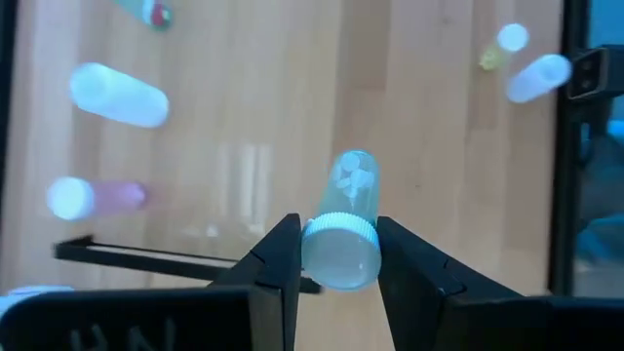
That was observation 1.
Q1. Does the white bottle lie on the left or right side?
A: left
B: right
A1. A

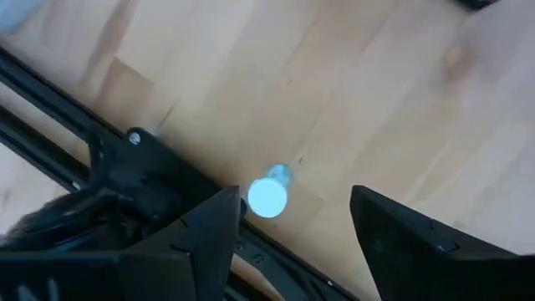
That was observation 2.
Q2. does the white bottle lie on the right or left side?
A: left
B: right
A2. A

